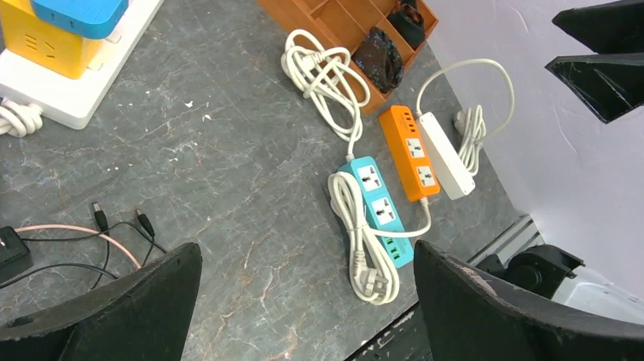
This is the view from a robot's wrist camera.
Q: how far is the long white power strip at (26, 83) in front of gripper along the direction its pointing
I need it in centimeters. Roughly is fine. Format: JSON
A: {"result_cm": 20}
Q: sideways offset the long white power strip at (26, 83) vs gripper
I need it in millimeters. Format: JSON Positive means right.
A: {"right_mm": -244}
